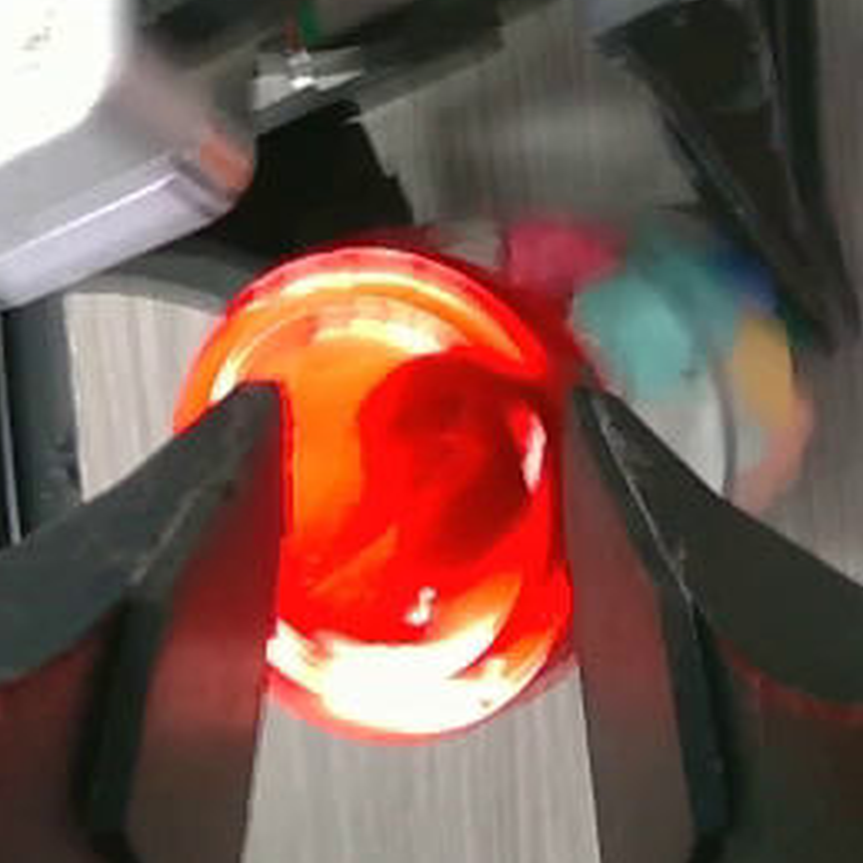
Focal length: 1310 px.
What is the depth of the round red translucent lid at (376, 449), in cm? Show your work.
Real span ~ 5.9 cm
Edge pixels: (361, 730), (387, 247)
Span in the image = sqrt((387 - 361)**2 + (730 - 247)**2) = 484 px
Depth = focal length * real span / span in the image = 1310 * 5.9 / 484 = 16.0 cm
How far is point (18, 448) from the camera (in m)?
0.396
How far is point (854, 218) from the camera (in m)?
0.261
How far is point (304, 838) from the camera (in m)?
0.337
